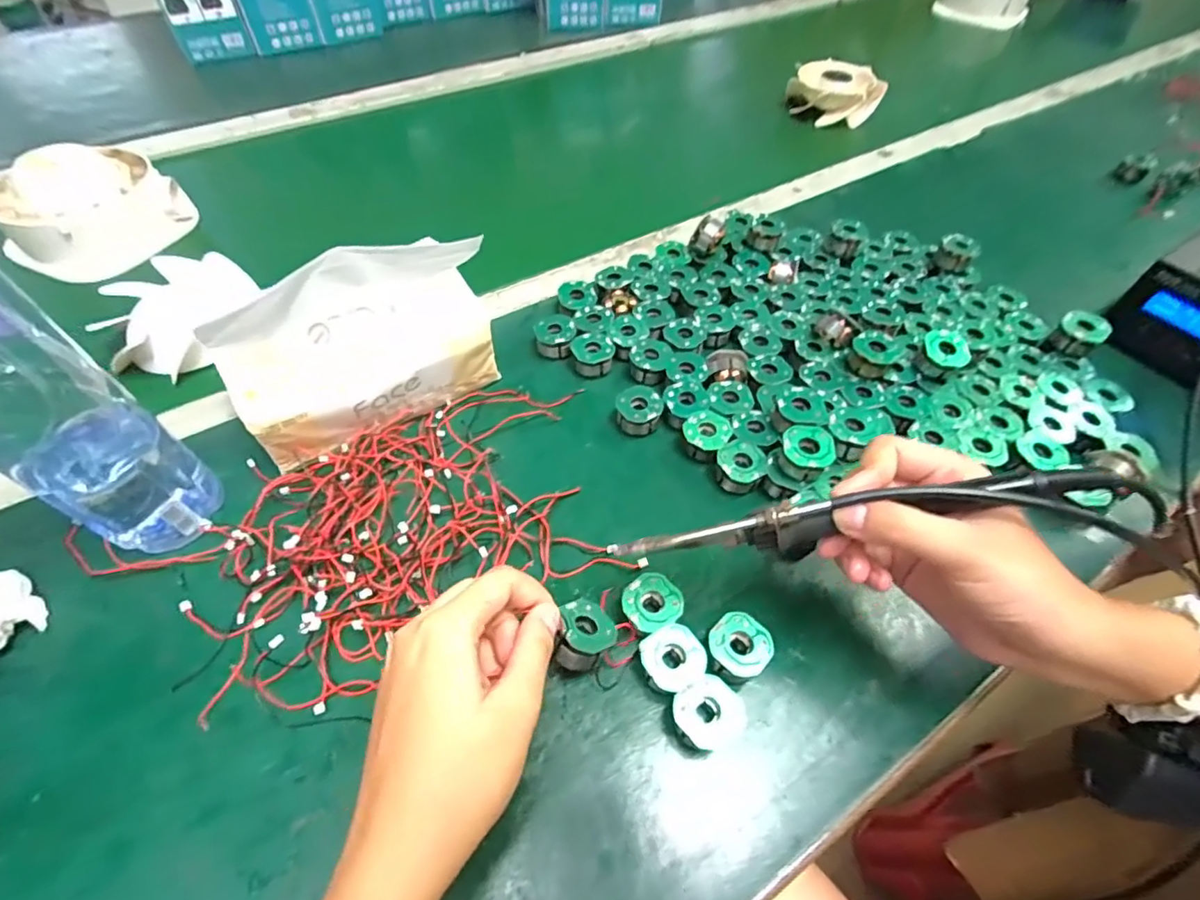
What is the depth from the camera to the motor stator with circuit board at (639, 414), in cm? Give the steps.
Edge pixels: (639, 385), (639, 437)
True span parallel to the image plane ~ 3.7 cm
Span in pixels = 437 - 385 = 52 px
Focal length ~ 560 px
Distance from the camera = focal length * true span / span in pixels = 560 * 3.7 / 52 = 39.8 cm
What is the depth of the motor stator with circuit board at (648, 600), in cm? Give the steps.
Edge pixels: (638, 575), (675, 622)
True span parallel to the image plane ~ 3.3 cm
Span in pixels = sqrt((675 - 638)**2 + (622 - 575)**2) = 60 px
Distance from the camera = focal length * true span / span in pixels = 560 * 3.3 / 60 = 30.8 cm
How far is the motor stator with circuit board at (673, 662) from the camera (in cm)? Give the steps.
Edge pixels: (655, 630), (690, 684)
True span parallel to the image plane ~ 3.4 cm
Span in pixels = sqrt((690 - 655)**2 + (684 - 630)**2) = 64 px
Distance from the camera = focal length * true span / span in pixels = 560 * 3.4 / 64 = 29.8 cm
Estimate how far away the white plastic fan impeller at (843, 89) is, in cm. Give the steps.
Edge pixels: (785, 93), (885, 93)
True span parallel to the image plane ~ 12.9 cm
Span in pixels = 885 - 785 = 100 px
Distance from the camera = focal length * true span / span in pixels = 560 * 12.9 / 100 = 72.2 cm
